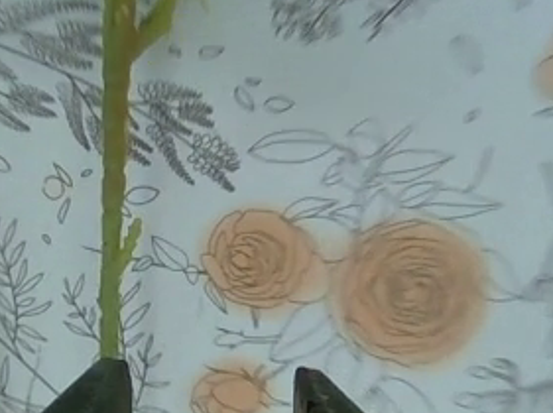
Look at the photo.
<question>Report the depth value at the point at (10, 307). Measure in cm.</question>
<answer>~20.7 centimetres</answer>
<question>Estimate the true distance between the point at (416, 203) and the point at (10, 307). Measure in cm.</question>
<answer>~11.3 centimetres</answer>
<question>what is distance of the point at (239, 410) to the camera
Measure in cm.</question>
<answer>~21.0 centimetres</answer>
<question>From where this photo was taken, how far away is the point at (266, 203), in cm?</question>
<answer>~20.4 centimetres</answer>
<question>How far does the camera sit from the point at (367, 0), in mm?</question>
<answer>~198 millimetres</answer>
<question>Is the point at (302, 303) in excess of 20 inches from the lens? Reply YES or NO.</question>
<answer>NO</answer>
